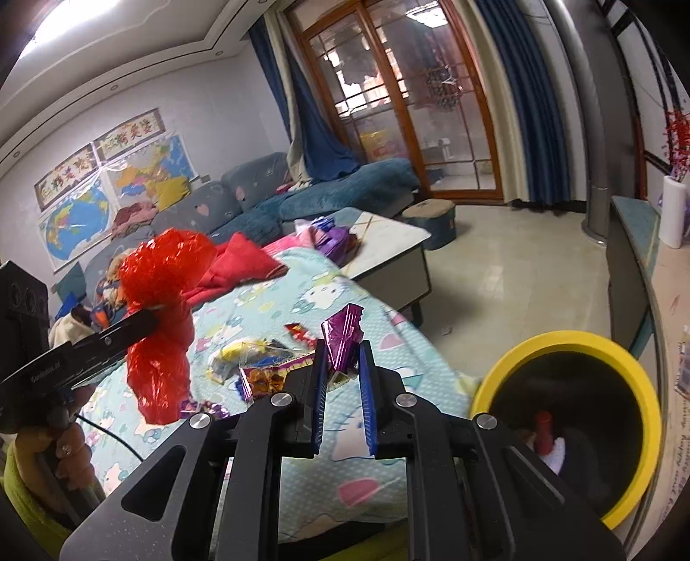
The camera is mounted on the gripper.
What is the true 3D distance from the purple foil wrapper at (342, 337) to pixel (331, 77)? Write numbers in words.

three hundred three centimetres

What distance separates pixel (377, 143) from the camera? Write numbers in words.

two hundred forty-one centimetres

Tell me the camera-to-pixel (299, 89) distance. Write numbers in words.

two hundred sixteen centimetres

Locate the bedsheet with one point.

(301, 294)

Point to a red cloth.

(242, 263)

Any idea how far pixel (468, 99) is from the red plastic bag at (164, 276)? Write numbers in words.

two hundred thirty-six centimetres

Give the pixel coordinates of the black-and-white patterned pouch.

not in this picture

